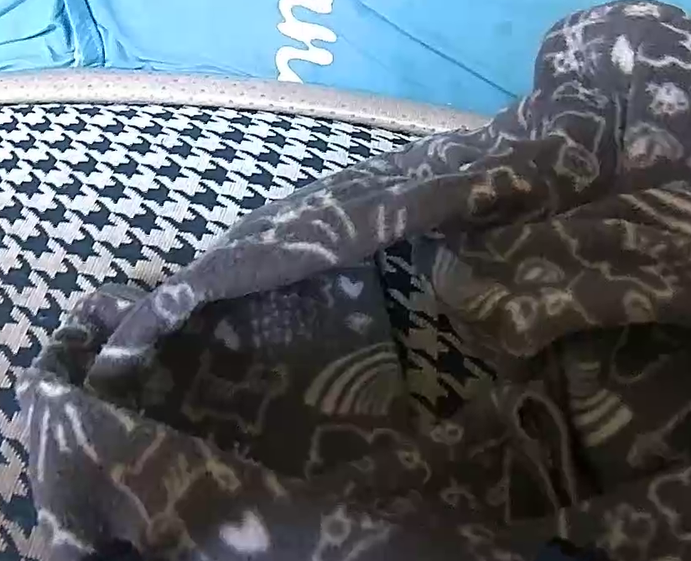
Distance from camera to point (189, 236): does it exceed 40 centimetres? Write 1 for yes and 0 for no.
0
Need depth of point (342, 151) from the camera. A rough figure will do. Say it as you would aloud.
Thirty-six centimetres
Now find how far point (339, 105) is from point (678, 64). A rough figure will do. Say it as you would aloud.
Twenty-six centimetres
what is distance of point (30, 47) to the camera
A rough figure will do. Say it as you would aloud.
Thirty-eight centimetres
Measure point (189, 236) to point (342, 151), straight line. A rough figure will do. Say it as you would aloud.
Eleven centimetres
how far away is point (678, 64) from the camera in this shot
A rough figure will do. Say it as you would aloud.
Sixteen centimetres
